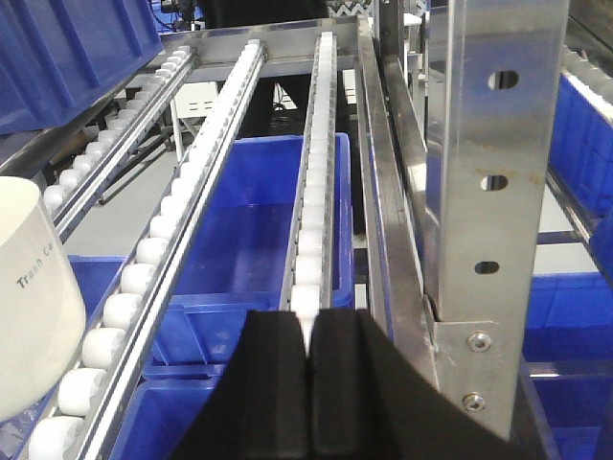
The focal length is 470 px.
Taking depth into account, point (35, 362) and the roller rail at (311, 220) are 10 inches apart.
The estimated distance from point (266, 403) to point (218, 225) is 39 inches.
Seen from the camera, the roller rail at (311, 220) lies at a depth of 17 inches.
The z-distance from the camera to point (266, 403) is 3 inches.
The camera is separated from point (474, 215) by 9 inches.
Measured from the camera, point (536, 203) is 9 inches away.
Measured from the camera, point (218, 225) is 41 inches away.
